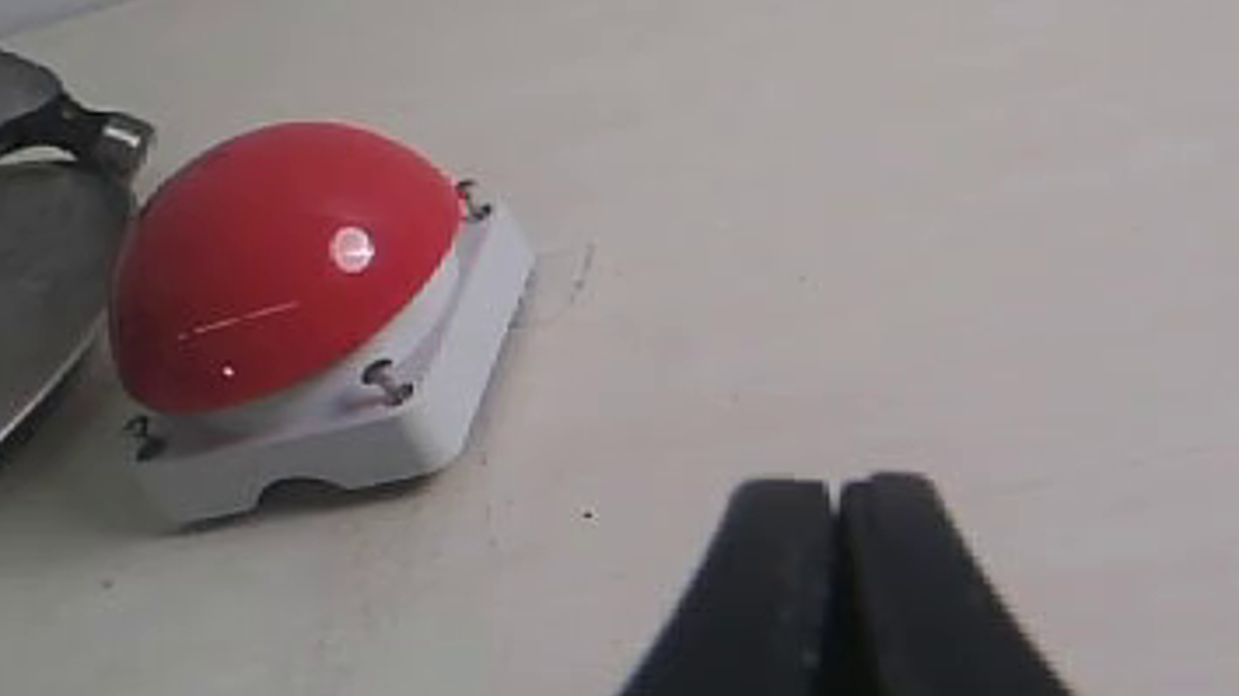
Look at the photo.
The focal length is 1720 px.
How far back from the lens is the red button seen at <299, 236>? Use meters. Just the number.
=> 0.422
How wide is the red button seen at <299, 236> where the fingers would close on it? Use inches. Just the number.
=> 3.4
